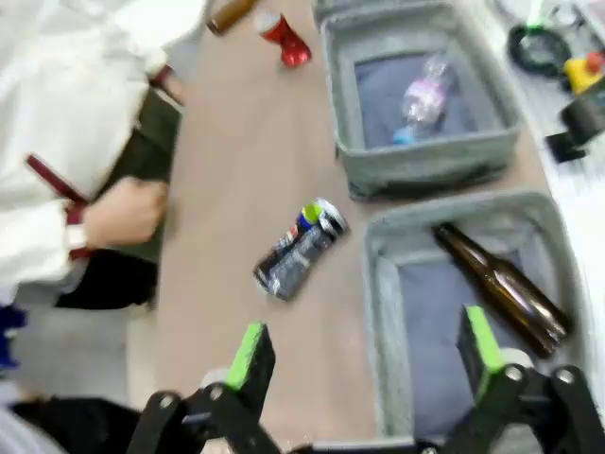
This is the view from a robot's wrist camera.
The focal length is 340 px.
The camera sees the point at x=453, y=359 at a depth of 35 cm.
The direct distance between the point at x=492, y=251 and the point at x=453, y=359 works out to 14 cm.
Between the point at x=142, y=150 and the point at x=349, y=278, the more distant from the lens is the point at x=142, y=150.
In this image, the depth of the point at x=275, y=113 is roughly 56 cm.
The range from the camera to the point at x=499, y=240 is 36 cm.
The camera is separated from the point at x=492, y=251 by 37 cm.
In this image, the depth of the point at x=451, y=395 is roughly 33 cm.
